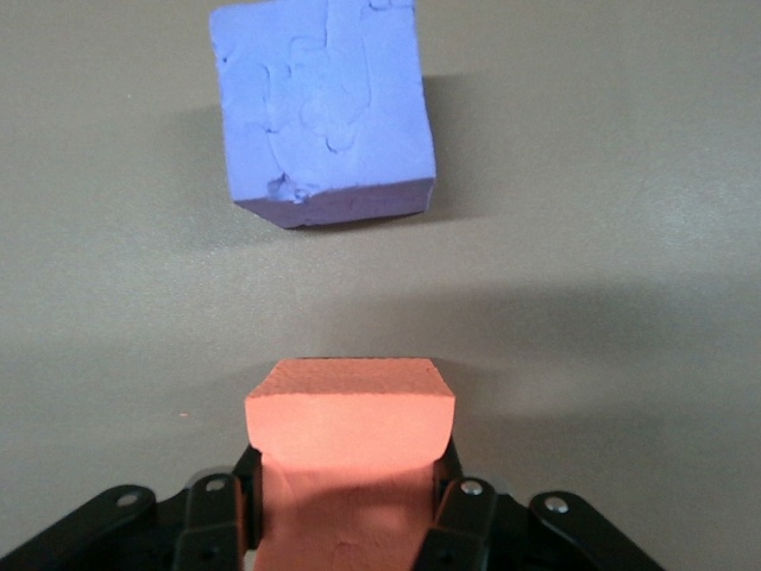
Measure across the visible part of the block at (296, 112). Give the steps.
Physical size ≈ 5.8 cm
Edges: (223, 121), (422, 97)
Apparent size = √((422 − 223)² + (121 − 97)²) = 200 px
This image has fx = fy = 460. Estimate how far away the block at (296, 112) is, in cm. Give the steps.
Depth = focal length × physical size ÷ apparent size = 460 × 5.8 ÷ 200 = 13.3 cm
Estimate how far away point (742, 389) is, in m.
0.186
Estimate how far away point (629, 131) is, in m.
0.188
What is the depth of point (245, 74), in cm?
13.4
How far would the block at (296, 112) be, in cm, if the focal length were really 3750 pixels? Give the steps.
Depth = focal length × physical size ÷ apparent size = 3750 × 5.8 ÷ 200 = 108.8 cm
